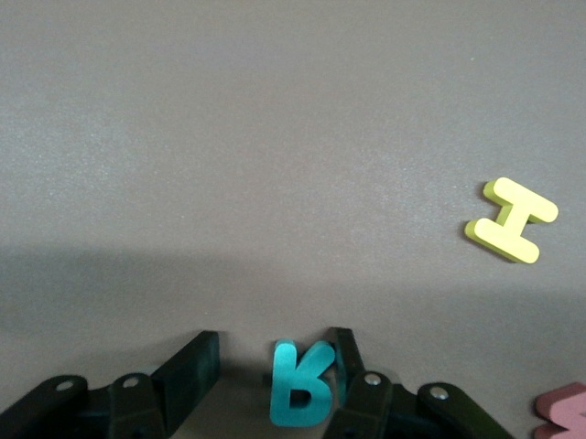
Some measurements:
the teal letter at (300, 384) distance to camera	141 millimeters
depth at the red letter at (564, 416)	152 millimeters
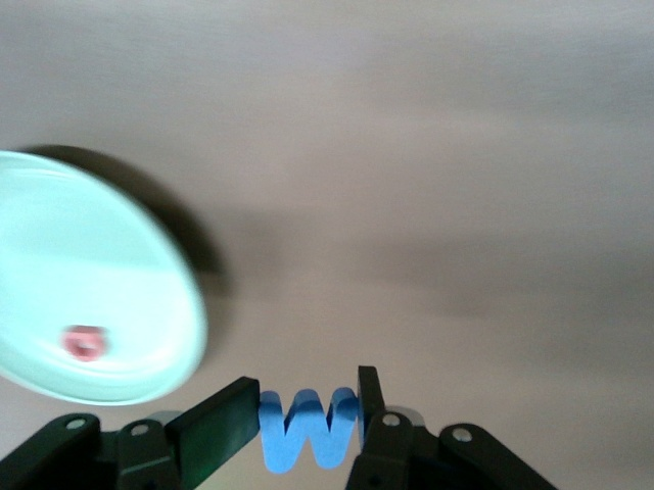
the plate at (83, 245) distance to camera	269 millimeters
depth at pixel (351, 179)	233 millimeters
